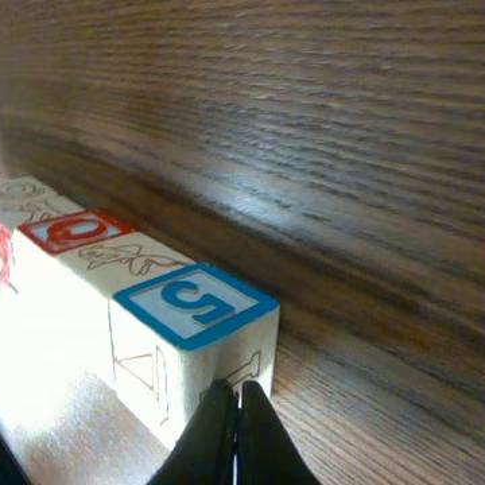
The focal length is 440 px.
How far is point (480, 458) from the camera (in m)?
0.078
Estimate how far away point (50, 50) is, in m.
0.157
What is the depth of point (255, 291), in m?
0.109
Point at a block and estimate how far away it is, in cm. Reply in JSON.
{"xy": [193, 318], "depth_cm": 9.8}
